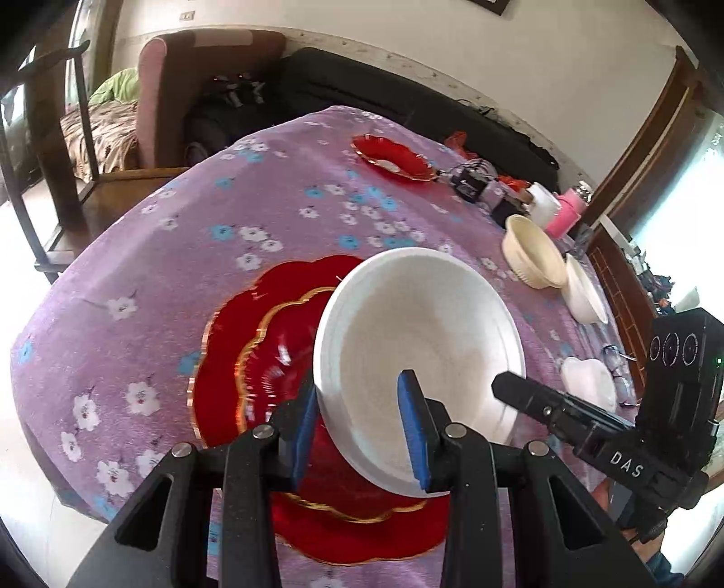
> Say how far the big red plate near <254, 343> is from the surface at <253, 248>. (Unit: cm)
Estimated: 11.0 centimetres.
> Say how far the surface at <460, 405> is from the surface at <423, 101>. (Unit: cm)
Estimated: 159.9 centimetres.
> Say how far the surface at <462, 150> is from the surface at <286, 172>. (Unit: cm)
Estimated: 106.8 centimetres.
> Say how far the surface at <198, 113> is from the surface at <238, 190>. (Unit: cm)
Estimated: 115.5 centimetres.
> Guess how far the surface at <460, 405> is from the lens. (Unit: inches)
About 6.2 inches from the camera.
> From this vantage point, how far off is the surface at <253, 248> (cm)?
The camera is 23.6 centimetres from the surface at <253, 248>.
